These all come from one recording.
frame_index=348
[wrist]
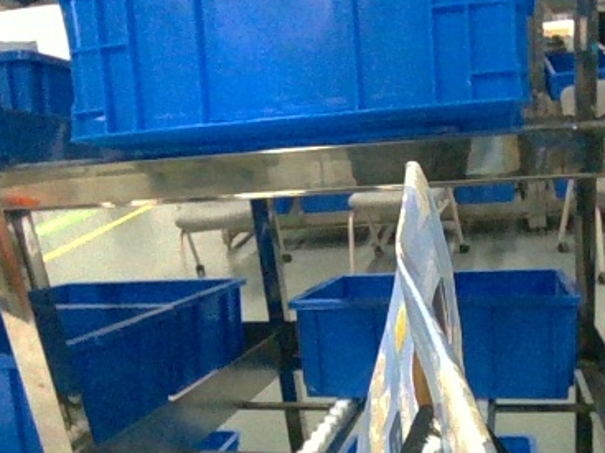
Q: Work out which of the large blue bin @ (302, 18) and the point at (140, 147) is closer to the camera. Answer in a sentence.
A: Checking the large blue bin @ (302, 18) against the point at (140, 147), the one with less depth is the large blue bin @ (302, 18).
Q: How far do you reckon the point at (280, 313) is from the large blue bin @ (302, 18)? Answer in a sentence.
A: The segment joining the point at (280, 313) and the large blue bin @ (302, 18) has a length of 940 millimeters.
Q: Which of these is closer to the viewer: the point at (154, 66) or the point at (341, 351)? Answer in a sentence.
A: Depth-wise, of the point at (154, 66) and the point at (341, 351), the nearer is the point at (154, 66).
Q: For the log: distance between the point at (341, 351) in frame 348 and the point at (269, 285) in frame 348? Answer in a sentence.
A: Going straight from the point at (341, 351) in frame 348 to the point at (269, 285) in frame 348 covers 360 millimeters.
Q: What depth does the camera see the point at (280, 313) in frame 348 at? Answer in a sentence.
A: The point at (280, 313) in frame 348 appears at a camera distance of 1433 millimeters.
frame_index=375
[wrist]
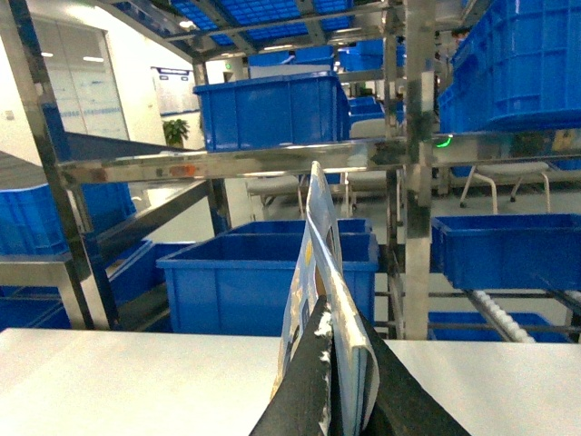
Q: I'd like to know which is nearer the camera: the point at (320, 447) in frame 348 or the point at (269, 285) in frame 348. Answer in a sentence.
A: Of the point at (320, 447) in frame 348 and the point at (269, 285) in frame 348, the camera is closer to the point at (320, 447) in frame 348.
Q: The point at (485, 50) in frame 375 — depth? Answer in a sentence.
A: The picture puts the point at (485, 50) in frame 375 at a depth of 532 millimeters.
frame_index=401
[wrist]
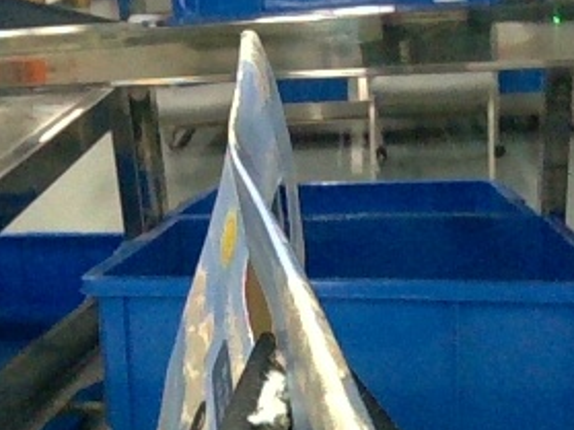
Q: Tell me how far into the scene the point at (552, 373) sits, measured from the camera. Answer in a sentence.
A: From where the picture was taken, the point at (552, 373) is about 703 millimeters away.
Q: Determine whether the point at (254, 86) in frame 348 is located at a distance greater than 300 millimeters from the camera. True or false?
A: true
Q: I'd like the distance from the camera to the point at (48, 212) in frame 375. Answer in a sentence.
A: Measured from the camera, the point at (48, 212) in frame 375 is 815 millimeters away.
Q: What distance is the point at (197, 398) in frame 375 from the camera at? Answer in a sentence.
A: The camera is separated from the point at (197, 398) in frame 375 by 567 millimeters.
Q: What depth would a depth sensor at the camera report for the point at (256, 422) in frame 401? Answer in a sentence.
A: Seen from the camera, the point at (256, 422) in frame 401 lies at a depth of 79 millimeters.
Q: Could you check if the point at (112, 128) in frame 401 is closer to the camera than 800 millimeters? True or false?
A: false
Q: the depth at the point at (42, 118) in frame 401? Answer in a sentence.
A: In camera coordinates, the point at (42, 118) in frame 401 has a depth of 1195 millimeters.
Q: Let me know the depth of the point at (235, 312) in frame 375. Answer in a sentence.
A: The depth of the point at (235, 312) in frame 375 is 776 millimeters.
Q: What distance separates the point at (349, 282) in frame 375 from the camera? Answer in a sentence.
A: The point at (349, 282) in frame 375 is at a depth of 712 millimeters.
